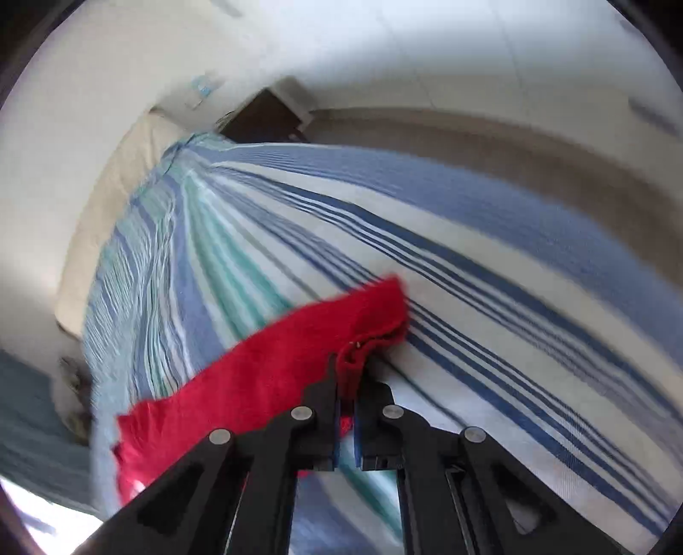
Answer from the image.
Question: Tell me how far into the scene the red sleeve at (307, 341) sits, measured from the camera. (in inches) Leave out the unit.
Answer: 5.4

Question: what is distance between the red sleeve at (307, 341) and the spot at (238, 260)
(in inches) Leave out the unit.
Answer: 4.9

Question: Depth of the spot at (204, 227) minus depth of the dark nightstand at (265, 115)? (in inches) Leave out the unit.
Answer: -31.6

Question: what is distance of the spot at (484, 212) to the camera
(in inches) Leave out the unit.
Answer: 4.6

